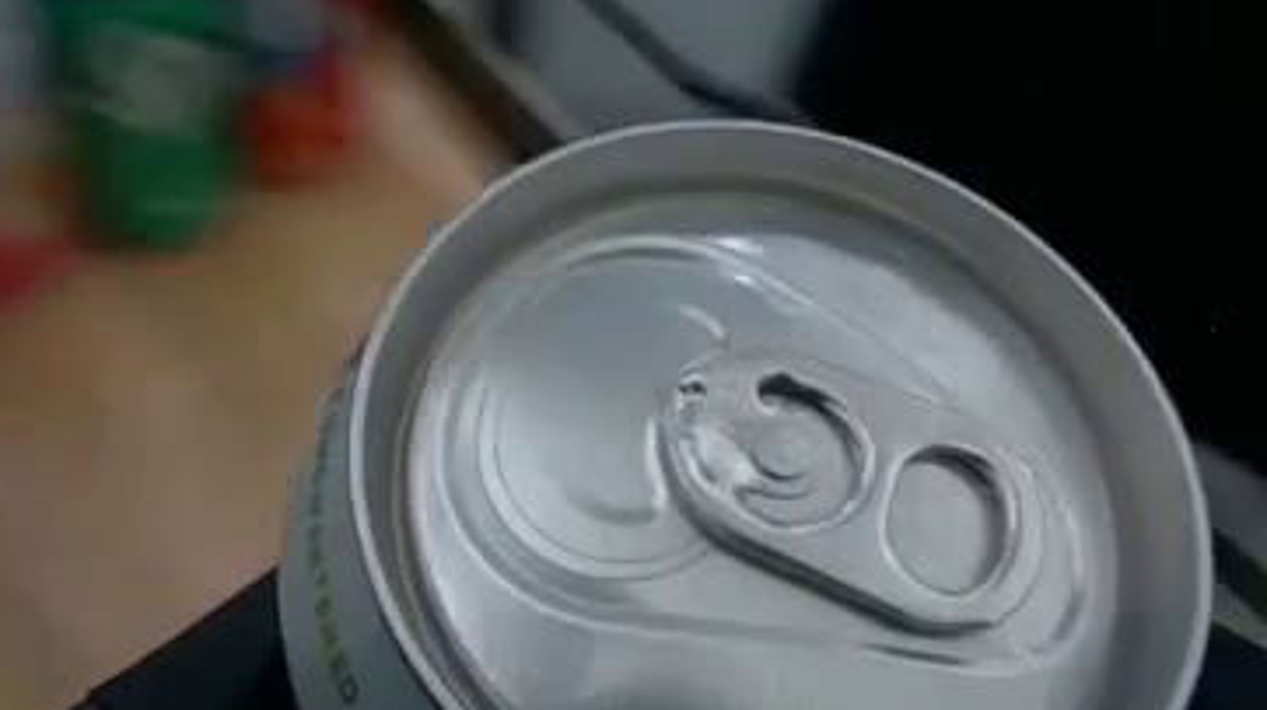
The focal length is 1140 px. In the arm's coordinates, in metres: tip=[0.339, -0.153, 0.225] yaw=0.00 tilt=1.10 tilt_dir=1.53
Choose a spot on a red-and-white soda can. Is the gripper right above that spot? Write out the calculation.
Red-and-white soda can: pixel (768, 522)
Going straight down, the gripper lands at: (661, 602)
Error right in the picture ≈ 0.000 m
Error up in the picture ≈ -0.018 m (as if seen from straight overhead; perspective puts the point's pixel above the landing spot)
Picture right, in the arm's axes = (cos(yaw), sin(yaw)) = (cos(0.00), sin(0.00)) = (1.000, 0.000)
Picture up, in the arm's axes = (-sin(yaw), cos(yaw)) = (0.000, 1.000)
Move = error right × picture right + error up × picture up = 0.000 × (1.000, 0.000) + (-0.018) × (0.000, 1.000) = (0.000, -0.018) m
New position = tip + move = (0.339, -0.153) + (0.000, -0.018) = (0.339, -0.171) m
Length of the move = √(0.000² + (-0.018)²) = 0.018 m
Lined up (within 0.02 m)? 0.018 < 0.02, so yes
